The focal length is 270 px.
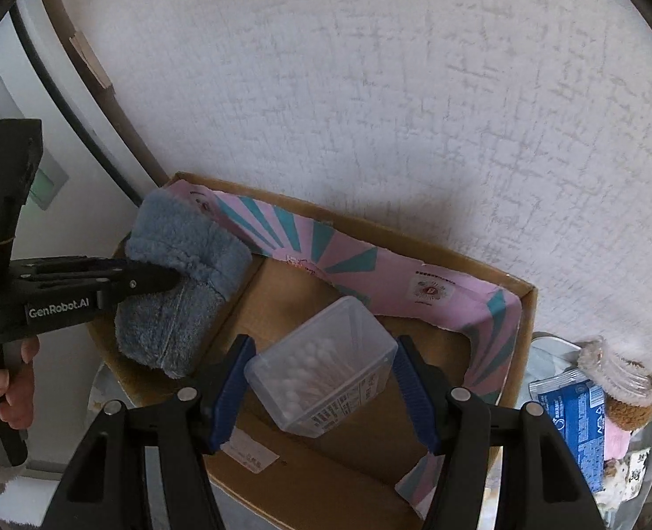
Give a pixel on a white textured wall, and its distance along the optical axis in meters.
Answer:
[366,102], 0.116 meters

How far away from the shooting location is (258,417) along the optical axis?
20.4 cm

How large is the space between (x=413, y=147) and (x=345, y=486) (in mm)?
215

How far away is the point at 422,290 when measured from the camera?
0.596ft

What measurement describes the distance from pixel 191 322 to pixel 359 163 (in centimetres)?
15.6

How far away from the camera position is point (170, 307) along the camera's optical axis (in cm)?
16.9

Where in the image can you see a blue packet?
(577, 420)

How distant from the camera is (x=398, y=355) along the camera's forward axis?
0.104 metres

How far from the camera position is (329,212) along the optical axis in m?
0.188

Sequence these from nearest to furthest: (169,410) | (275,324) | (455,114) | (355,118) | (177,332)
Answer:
(169,410)
(455,114)
(355,118)
(177,332)
(275,324)

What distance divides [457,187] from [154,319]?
0.685 ft

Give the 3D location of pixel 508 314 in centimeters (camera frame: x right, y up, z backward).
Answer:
(11.2, -3.0, -13.7)

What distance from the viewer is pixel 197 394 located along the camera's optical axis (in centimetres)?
7.1

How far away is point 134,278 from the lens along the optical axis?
14.2 centimetres

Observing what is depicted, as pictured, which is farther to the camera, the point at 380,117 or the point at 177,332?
the point at 177,332

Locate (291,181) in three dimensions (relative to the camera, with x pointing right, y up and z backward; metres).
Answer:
(-0.025, 0.061, -0.193)

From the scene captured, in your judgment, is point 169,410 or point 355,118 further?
point 355,118

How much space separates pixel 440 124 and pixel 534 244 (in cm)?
8.7

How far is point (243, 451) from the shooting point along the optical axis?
0.456ft
